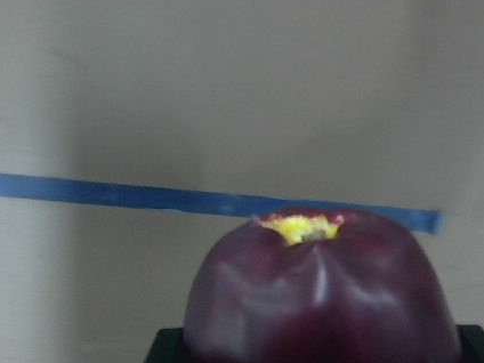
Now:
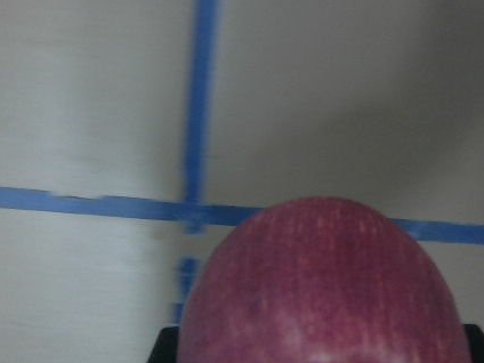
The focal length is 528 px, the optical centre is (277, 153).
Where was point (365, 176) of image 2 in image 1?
[168, 143]
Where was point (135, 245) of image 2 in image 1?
out of view
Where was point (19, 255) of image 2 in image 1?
out of view
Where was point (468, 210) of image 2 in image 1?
[285, 183]
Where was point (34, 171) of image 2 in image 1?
out of view
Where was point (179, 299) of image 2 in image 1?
out of view
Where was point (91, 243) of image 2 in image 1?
out of view
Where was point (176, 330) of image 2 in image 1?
on the gripper
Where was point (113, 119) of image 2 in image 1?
out of view
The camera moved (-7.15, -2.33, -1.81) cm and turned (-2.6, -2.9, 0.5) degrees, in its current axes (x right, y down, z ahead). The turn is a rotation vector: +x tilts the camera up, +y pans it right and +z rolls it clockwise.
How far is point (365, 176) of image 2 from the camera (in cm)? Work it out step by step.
In image 1: (168, 143)
Lens distortion: small
Corrected for the turn = (168, 143) rotated by (2.6, 2.9, -0.5) degrees = (195, 120)
Parallax in x = 195 - 365 = -170 px
Pixels from centre = 195 - 277 = -82 px
Depth = (focal length * move right - pixels from centre * move ahead) / parallax = (528 * (-7.15) - (-82) * (-1.81)) / (-170) = (-3775.2 - 148.42) / (-170) = -3923.62 / (-170) = 23.1 cm
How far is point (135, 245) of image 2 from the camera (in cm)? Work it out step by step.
In image 1: out of view, so can't triangulate
Depth ~ 23.5 cm
